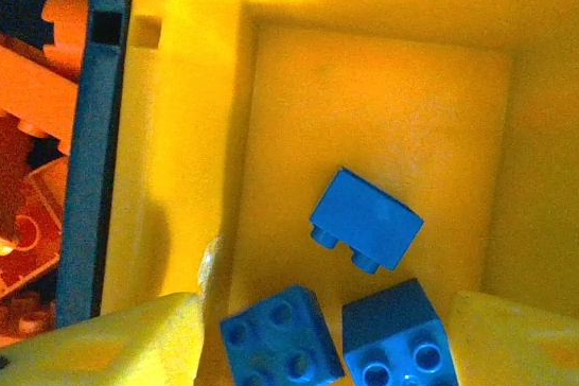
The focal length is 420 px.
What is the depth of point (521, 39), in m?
0.134
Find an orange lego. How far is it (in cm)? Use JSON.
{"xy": [6, 321], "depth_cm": 14.4}
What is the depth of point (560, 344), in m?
0.070
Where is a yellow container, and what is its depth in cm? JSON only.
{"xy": [455, 53], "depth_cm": 15.6}
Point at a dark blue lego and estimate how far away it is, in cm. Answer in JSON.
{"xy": [282, 356], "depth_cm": 12.7}
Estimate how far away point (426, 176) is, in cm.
15.9
